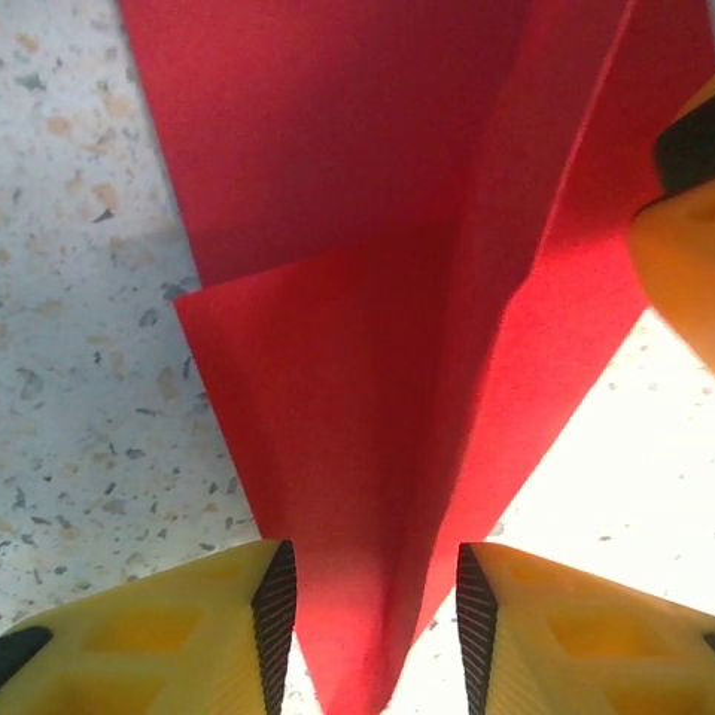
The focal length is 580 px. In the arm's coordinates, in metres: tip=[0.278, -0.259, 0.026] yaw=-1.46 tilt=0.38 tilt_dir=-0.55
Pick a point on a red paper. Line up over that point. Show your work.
Red paper: pixel (370, 155)
Going straight down, the gripper lands at: (357, 527)
Offset right in the image ≈ 0.002 m
Offset up in the image ≈ 0.066 m
Image right, in the arm's axes = (cos(yaw), sin(yaw)) = (cos(-1.46), sin(-1.46)) = (0.111, -0.994)
Image up, in the arm's axes = (-sin(yaw), cos(yaw)) = (0.994, 0.111)
Move = offset right × image right + offset up × image up = 0.002 × (0.111, -0.994) + 0.066 × (0.994, 0.111) = (0.066, 0.005) m
Target = tip + move = (0.278, -0.259) + (0.066, 0.005) = (0.344, -0.254) m
Length of the move = √(0.066² + 0.005²) = 0.066 m
Lined up before the move (within 0.02 m)? 0.066 ≥ 0.02, so no
